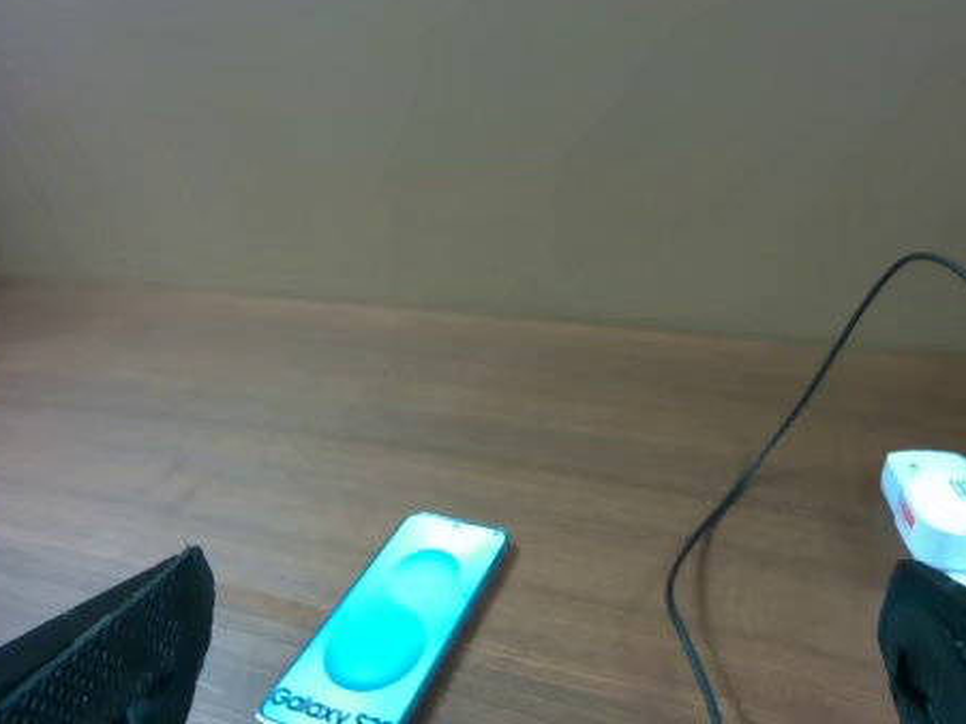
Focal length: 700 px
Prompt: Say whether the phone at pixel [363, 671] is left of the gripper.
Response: Yep

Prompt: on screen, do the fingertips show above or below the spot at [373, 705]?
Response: Above

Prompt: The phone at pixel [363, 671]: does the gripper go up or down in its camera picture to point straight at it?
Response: Down

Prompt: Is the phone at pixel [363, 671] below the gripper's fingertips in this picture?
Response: Yep

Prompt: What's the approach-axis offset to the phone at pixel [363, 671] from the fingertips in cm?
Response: 16.1cm

